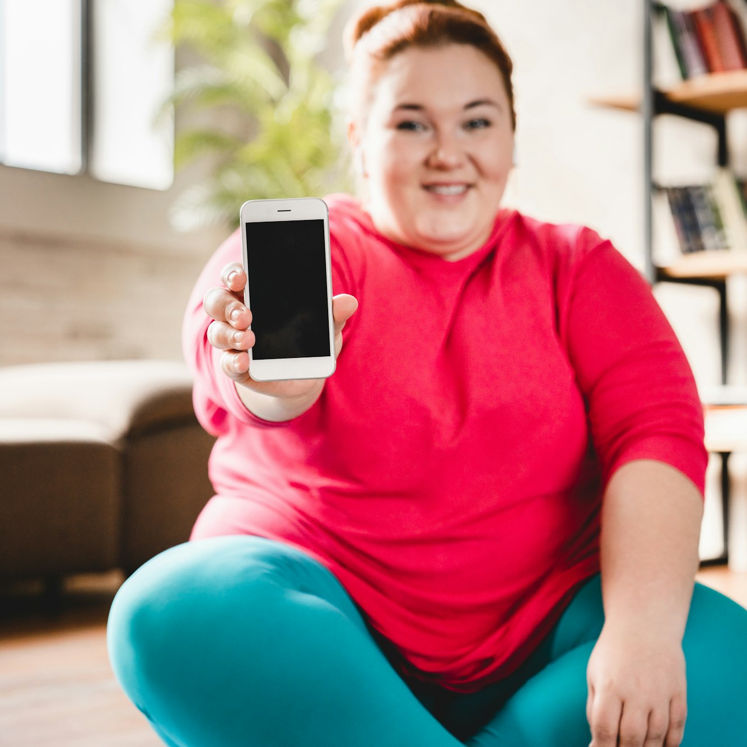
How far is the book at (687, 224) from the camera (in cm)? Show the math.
Endpoints: (676, 187), (693, 252)
True span ≈ 16.3 cm
Span in pixels = √((693 − 676)² + (252 − 187)²) = 67 px
Focal length ≈ 1110 px
Distance = focal length × true span / span in pixels = 1110 × 16.3 / 67 = 270.0 cm
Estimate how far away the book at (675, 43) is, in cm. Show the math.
Endpoints: (657, 1), (688, 77)
True span ≈ 22.9 cm
Span in pixels = √((688 − 657)² + (77 − 1)²) = 82 px
Distance = focal length × true span / span in pixels = 1110 × 22.9 / 82 = 310.0 cm
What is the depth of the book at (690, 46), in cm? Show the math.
Endpoints: (677, 10), (698, 76)
True span ≈ 16.8 cm
Span in pixels = √((698 − 677)² + (76 − 10)²) = 69 px
Distance = focal length × true span / span in pixels = 1110 × 16.8 / 69 = 270.3 cm
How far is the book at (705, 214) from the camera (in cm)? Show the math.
Endpoints: (698, 186), (716, 249)
True span ≈ 16.0 cm
Span in pixels = √((716 − 698)² + (249 − 186)²) = 66 px
Distance = focal length × true span / span in pixels = 1110 × 16.0 / 66 = 269.1 cm
